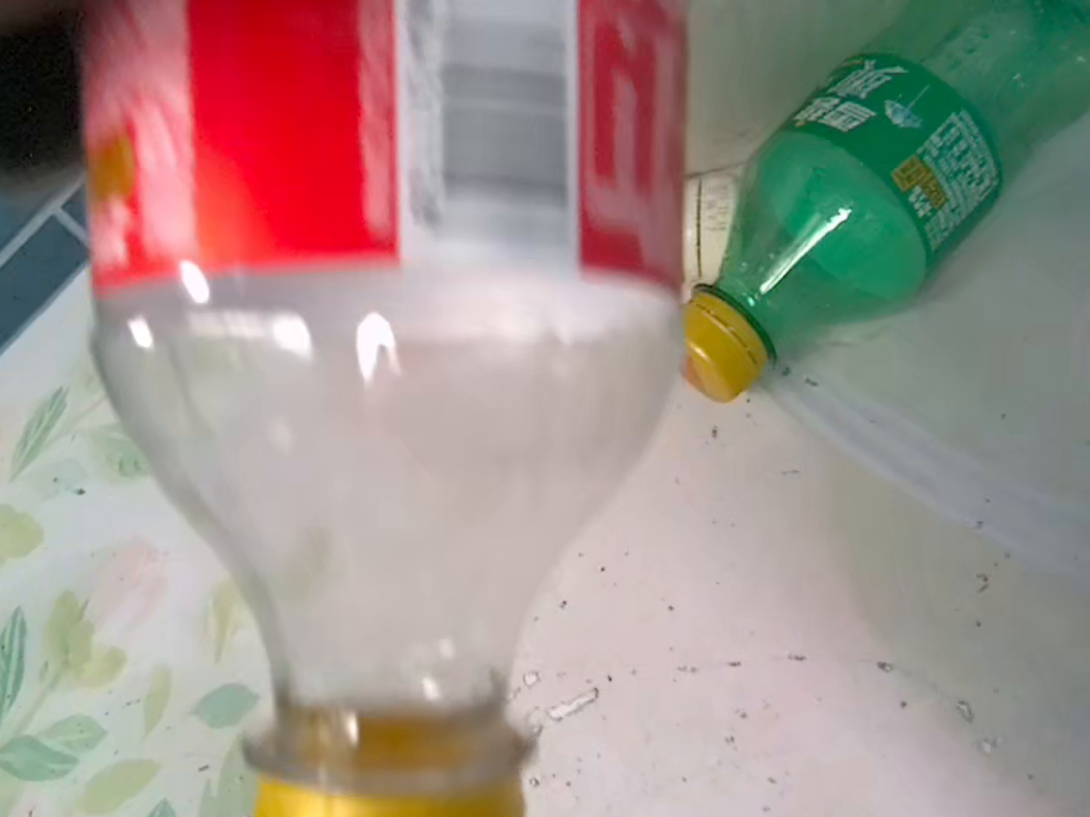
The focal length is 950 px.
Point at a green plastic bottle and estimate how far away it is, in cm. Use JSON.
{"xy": [898, 149], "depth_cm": 26.1}
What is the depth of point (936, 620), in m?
0.260
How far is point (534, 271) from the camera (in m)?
0.080
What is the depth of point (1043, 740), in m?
0.238
